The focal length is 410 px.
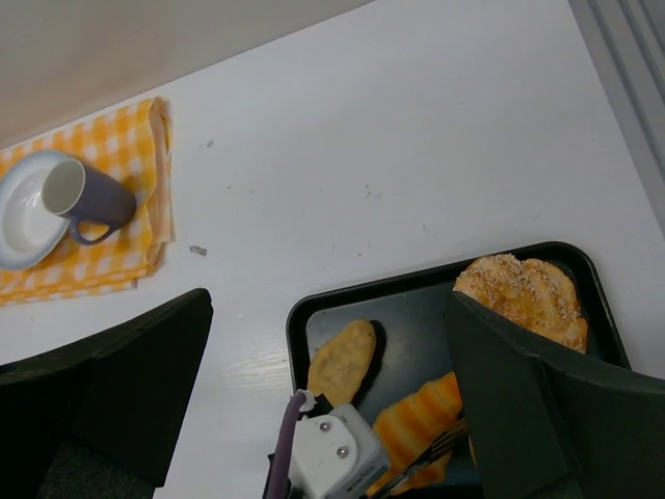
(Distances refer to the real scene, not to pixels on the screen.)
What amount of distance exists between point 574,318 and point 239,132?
502 millimetres

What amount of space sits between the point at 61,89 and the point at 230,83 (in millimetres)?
278

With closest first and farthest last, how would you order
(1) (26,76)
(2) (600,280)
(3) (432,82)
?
(2) (600,280)
(3) (432,82)
(1) (26,76)

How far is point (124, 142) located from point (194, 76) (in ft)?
0.52

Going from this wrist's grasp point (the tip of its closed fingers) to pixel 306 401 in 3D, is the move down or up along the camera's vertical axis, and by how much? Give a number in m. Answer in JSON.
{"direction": "down", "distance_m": 0.077}

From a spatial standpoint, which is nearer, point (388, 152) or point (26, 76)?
point (388, 152)

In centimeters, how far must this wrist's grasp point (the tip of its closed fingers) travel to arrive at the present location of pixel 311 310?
36.4

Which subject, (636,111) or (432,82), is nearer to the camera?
(636,111)

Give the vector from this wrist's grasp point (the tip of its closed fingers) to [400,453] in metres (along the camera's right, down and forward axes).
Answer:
(0.063, 0.184, 0.248)

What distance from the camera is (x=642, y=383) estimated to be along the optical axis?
2.54 inches

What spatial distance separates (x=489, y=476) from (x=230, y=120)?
618 mm

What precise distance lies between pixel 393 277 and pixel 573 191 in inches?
8.71

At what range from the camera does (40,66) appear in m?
0.60

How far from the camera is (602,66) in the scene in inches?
18.67

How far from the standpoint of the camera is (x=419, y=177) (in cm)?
51.1

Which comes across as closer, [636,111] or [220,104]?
[636,111]

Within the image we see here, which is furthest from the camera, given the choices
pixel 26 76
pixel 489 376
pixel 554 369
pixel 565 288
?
pixel 26 76

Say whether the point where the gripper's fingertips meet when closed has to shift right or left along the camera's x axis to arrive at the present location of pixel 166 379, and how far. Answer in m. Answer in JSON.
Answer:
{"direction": "left", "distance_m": 0.044}

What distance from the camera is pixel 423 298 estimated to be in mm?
473

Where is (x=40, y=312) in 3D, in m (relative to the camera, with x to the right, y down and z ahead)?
(-0.489, 0.107, 0.653)

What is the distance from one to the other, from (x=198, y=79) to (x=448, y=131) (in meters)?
0.42

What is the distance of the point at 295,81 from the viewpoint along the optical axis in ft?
1.99

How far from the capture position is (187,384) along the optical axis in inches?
5.15

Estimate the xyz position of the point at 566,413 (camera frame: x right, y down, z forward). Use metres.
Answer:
(0.036, 0.026, 0.064)

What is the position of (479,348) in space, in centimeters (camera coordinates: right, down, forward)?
(3.6, 2.7, 10.8)

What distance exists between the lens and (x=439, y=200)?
1.627 feet

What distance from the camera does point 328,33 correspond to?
23.90 inches
